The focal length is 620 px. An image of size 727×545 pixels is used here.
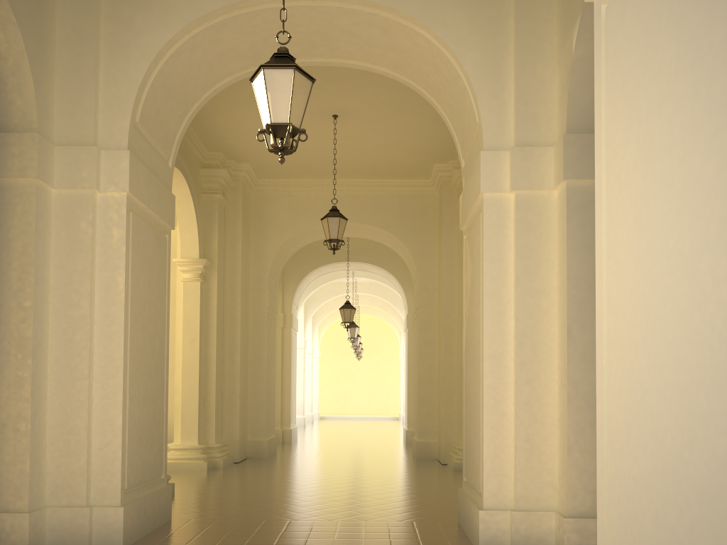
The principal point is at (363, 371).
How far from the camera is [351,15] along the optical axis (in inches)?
262

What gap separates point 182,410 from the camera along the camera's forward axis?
12.6 m

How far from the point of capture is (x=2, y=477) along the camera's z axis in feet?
19.0

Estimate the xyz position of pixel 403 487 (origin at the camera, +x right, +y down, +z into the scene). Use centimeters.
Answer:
(67, 192, 1033)

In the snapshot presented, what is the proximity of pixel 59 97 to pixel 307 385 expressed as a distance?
26.1 metres

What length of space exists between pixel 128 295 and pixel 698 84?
557cm

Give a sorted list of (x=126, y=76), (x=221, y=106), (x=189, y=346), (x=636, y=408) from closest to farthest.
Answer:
(x=636, y=408)
(x=126, y=76)
(x=221, y=106)
(x=189, y=346)

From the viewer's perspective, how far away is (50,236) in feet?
20.2

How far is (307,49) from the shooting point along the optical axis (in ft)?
24.1

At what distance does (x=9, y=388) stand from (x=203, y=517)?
2844 millimetres

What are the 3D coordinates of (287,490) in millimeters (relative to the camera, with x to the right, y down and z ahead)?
(-1209, 1894, 9944)

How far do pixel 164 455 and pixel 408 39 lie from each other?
550cm

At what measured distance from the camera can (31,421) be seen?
19.2 feet

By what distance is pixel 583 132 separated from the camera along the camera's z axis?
584 cm

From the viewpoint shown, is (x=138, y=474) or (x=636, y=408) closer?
(x=636, y=408)

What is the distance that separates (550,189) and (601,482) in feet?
12.9

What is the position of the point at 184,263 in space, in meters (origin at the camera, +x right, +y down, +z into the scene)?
(-3.63, -2.19, 12.58)

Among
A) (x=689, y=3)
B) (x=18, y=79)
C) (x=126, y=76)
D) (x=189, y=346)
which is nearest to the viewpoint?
(x=689, y=3)

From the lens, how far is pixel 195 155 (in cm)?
1260

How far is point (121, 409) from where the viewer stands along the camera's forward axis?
20.4 ft

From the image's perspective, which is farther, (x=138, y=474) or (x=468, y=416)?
(x=468, y=416)

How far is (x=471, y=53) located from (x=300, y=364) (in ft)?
73.9
